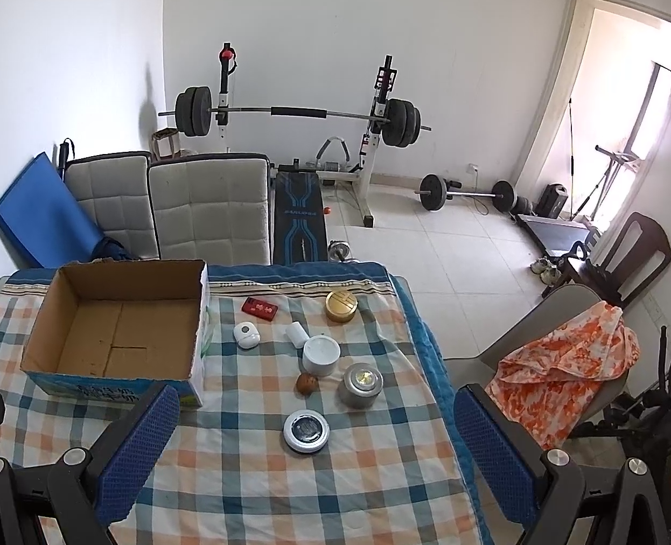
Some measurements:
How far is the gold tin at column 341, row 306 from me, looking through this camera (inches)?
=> 22.8 inches.
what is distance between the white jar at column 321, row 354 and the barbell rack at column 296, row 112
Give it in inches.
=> 66.5 inches.
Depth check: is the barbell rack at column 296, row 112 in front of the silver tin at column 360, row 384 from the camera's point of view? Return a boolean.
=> False
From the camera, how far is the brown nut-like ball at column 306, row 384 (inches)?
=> 18.2 inches.
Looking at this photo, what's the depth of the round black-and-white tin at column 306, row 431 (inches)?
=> 16.3 inches.
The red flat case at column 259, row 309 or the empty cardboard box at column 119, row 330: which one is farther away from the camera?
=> The red flat case.
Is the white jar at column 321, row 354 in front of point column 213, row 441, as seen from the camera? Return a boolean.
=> False
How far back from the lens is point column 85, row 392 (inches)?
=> 13.3 inches.
